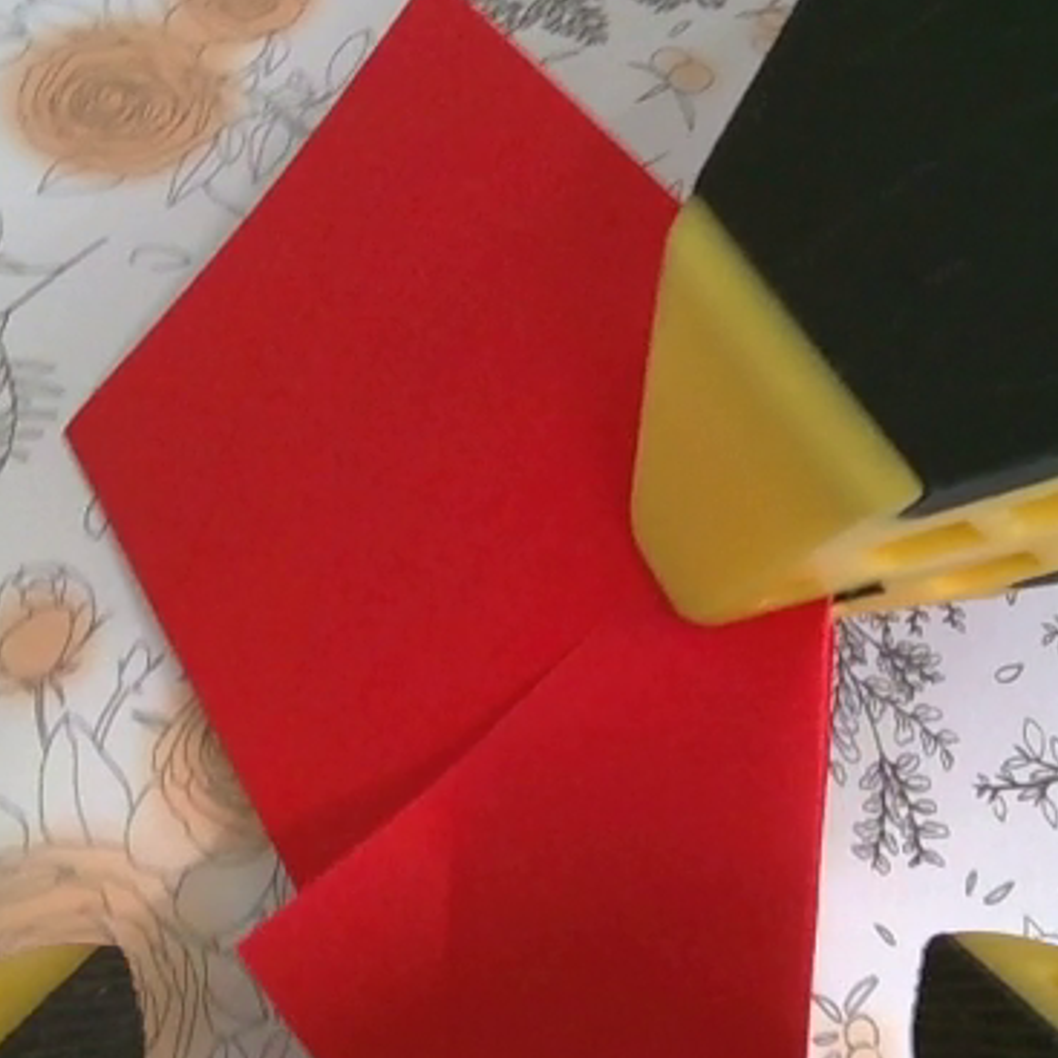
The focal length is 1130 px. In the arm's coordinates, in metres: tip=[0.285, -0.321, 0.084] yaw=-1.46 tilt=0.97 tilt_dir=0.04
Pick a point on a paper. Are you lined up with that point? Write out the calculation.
Paper: pixel (407, 462)
Where the gripper would land if it went straight down: (495, 1038)
Error right in the image: about -0.011 m
Error up in the image: about 0.071 m
Image right, in the arm's axes = (cos(yaw), sin(yaw)) = (cos(-1.46), sin(-1.46)) = (0.111, -0.994)
Image up, in the arm's axes = (-sin(yaw), cos(yaw)) = (0.994, 0.111)
Move = error right * image right + error up * image up = -0.011 * (0.111, -0.994) + 0.071 * (0.994, 0.111) = (0.069, 0.019) m
Goal = tip + move = (0.285, -0.321) + (0.069, 0.019) = (0.354, -0.302) m
Distance to move = sqrt(0.069^2 + 0.019^2) = 0.072 m
Lined up (within 0.02 m)? 0.072 >= 0.02, so no
